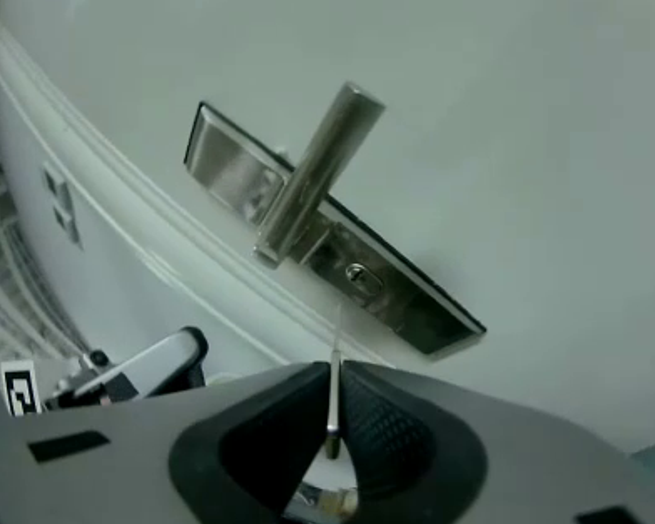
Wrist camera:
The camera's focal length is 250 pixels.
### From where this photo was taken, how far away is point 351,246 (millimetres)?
200 mm

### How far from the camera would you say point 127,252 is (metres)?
0.370 m

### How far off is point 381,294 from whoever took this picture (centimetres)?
22.2 cm

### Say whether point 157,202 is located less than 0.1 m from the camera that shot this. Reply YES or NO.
NO

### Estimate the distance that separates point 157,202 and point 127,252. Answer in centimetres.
18.1 cm

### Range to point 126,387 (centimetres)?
14.0 cm

